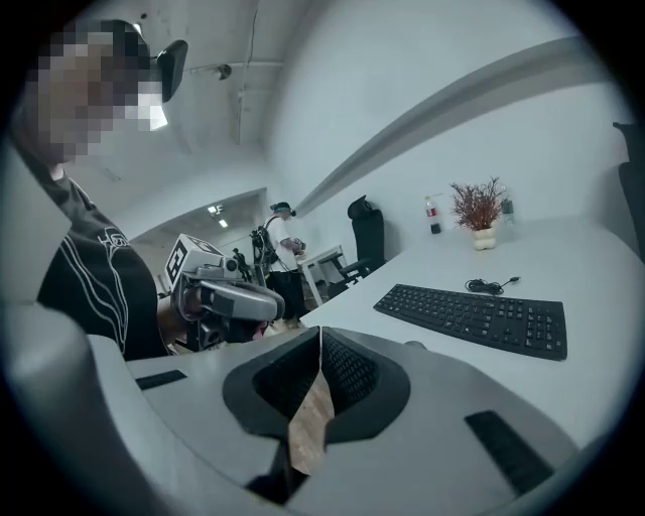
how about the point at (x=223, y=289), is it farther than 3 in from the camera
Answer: Yes
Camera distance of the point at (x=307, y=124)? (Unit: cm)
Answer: I'd estimate 127.8 cm.
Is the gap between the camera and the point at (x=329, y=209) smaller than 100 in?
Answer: Yes
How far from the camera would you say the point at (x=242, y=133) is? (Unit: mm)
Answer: I'd estimate 2104 mm.
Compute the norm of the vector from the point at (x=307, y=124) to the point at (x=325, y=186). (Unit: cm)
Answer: Just about 71.2 cm.
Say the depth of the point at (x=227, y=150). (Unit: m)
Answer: 2.260 m or so.
